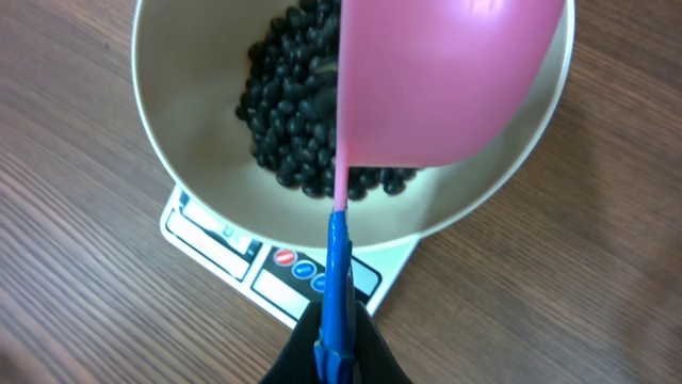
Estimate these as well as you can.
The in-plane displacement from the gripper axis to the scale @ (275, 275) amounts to 39 millimeters to the left and 66 millimeters down.
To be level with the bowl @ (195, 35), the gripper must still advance 109 millimeters.
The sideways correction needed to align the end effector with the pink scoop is 24 millimeters to the right.
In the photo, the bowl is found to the left of the gripper.
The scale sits 215 millimeters from the camera.
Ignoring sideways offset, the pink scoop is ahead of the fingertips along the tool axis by 13 millimeters.
